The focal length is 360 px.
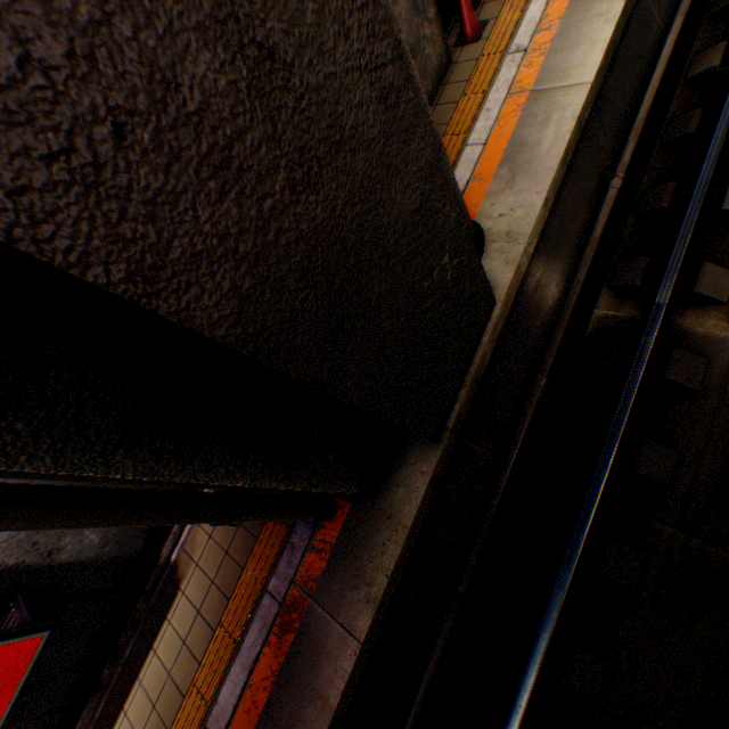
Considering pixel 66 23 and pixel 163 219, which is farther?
pixel 163 219

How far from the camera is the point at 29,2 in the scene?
76cm

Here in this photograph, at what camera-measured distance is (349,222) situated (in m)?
1.68

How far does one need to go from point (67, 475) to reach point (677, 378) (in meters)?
5.12

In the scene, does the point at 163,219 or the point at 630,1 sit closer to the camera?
the point at 163,219

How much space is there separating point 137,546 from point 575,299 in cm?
588

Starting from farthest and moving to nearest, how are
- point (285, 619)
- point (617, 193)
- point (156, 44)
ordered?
point (617, 193)
point (285, 619)
point (156, 44)

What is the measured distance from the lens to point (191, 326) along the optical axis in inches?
48.4

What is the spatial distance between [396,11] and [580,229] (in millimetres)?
3213

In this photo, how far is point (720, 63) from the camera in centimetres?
441

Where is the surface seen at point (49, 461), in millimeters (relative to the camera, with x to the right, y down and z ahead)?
(-1224, 378, 1416)

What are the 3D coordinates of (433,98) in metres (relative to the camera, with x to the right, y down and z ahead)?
(0.93, -3.61, 4.94)

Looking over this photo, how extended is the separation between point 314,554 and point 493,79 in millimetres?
5951

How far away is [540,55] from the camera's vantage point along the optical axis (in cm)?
436

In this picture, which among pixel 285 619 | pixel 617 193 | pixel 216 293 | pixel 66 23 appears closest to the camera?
pixel 66 23

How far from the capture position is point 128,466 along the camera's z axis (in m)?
1.66

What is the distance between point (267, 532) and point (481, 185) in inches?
180

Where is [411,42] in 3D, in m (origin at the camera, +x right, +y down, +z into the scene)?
(0.56, -3.81, 4.32)

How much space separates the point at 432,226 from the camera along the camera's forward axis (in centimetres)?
226

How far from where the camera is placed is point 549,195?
12.6 ft

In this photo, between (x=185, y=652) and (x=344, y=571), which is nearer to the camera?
(x=344, y=571)

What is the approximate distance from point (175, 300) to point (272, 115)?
712mm

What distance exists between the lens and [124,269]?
103 cm
